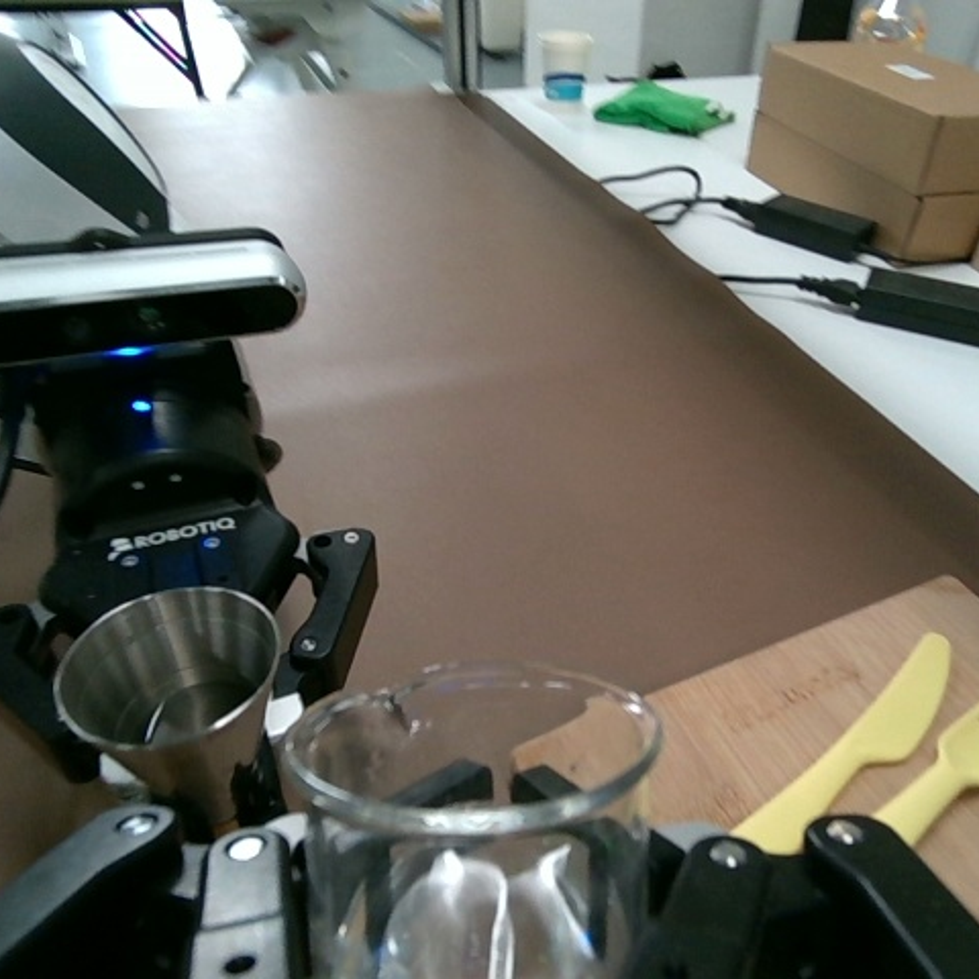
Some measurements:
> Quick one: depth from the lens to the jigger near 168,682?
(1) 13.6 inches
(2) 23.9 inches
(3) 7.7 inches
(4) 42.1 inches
(3) 7.7 inches
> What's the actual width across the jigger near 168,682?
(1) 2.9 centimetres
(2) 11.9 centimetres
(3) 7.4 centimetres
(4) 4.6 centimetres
(4) 4.6 centimetres
